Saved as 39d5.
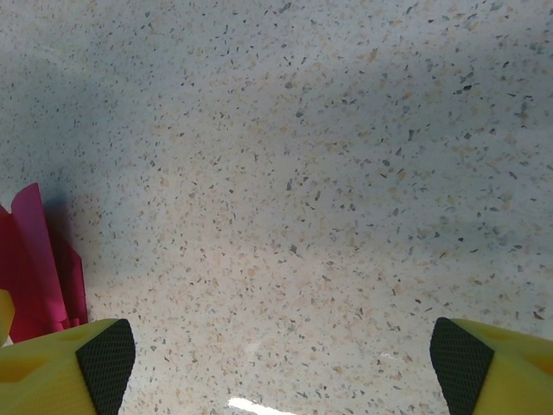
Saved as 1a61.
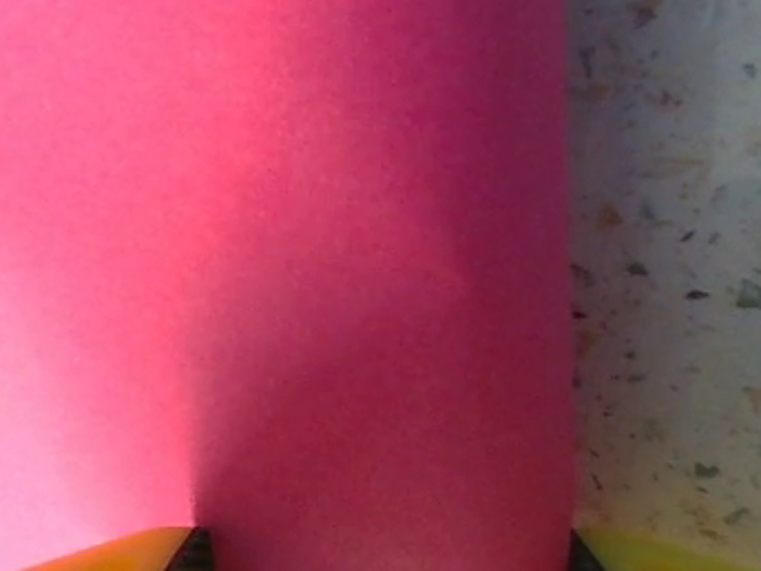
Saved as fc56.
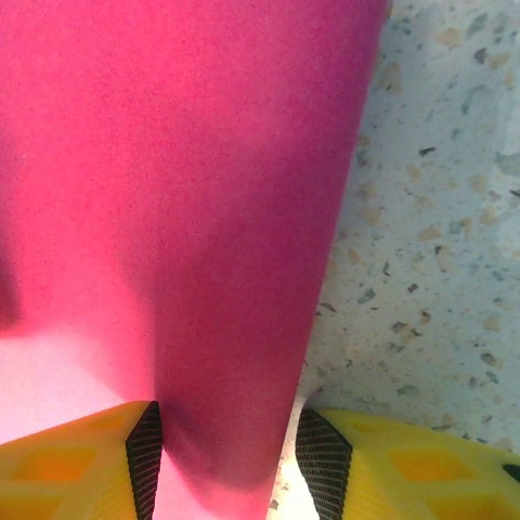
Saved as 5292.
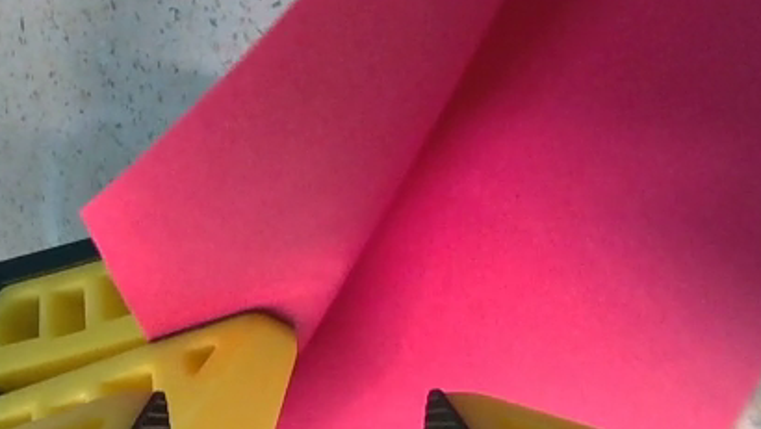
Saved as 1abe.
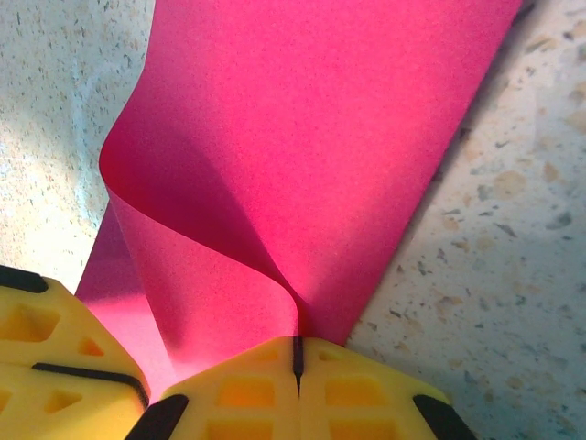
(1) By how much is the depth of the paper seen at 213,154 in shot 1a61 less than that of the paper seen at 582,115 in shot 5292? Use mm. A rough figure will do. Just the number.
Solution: 47
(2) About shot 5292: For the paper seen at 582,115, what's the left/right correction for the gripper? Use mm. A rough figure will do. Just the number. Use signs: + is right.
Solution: +47
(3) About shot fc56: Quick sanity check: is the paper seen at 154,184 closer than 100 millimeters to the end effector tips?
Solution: Yes
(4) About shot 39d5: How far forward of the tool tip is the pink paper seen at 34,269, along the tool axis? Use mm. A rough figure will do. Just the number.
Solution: 124
